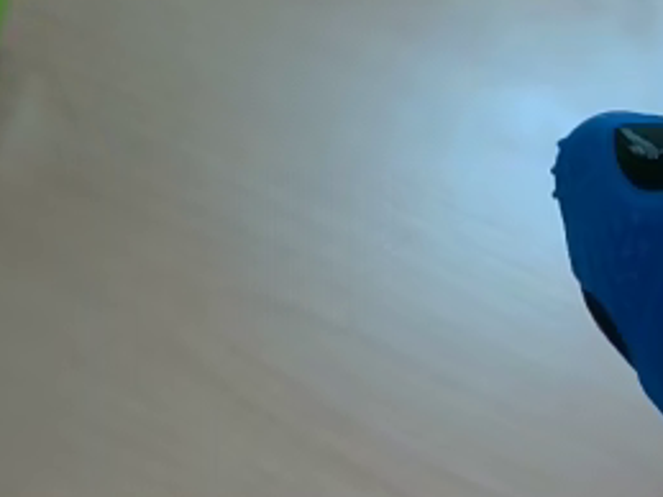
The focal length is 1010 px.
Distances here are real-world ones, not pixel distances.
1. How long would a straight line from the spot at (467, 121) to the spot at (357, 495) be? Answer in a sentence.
Measured point to point, the spot at (467, 121) and the spot at (357, 495) are 10.1 centimetres apart.
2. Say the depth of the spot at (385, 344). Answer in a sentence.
From where the picture was taken, the spot at (385, 344) is about 26.0 centimetres away.
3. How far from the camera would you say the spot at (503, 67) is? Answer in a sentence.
The camera is separated from the spot at (503, 67) by 27.8 centimetres.
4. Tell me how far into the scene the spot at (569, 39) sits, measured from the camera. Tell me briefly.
The camera depth at the spot at (569, 39) is 28.2 centimetres.
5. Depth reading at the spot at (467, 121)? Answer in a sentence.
In camera coordinates, the spot at (467, 121) has a depth of 27.4 centimetres.
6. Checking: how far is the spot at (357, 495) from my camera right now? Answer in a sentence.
Seen from the camera, the spot at (357, 495) lies at a depth of 25.2 centimetres.
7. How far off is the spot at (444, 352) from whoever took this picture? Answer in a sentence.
From the look of it, the spot at (444, 352) is 26.1 centimetres from the camera.
